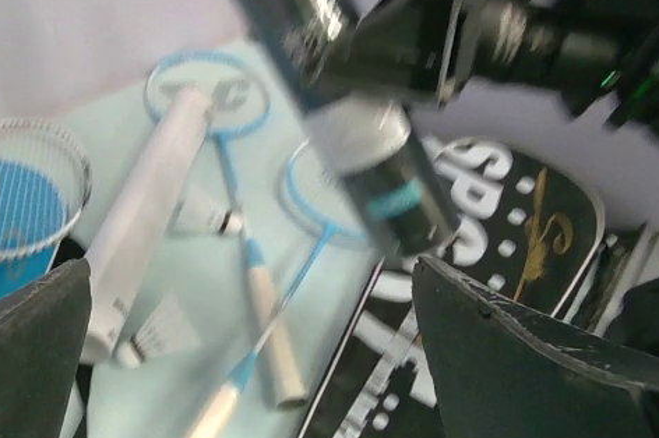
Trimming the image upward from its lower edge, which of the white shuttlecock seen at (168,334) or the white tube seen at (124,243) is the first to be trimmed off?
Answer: The white shuttlecock.
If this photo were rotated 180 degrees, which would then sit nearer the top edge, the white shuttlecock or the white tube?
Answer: The white shuttlecock.
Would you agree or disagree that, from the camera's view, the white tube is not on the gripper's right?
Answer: Agree.
